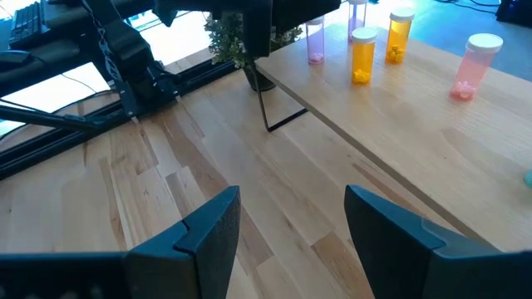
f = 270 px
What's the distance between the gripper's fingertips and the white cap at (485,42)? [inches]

10.0 in

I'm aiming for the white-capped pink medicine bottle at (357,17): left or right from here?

Right

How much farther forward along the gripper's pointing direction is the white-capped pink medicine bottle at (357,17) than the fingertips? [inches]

12.9 in

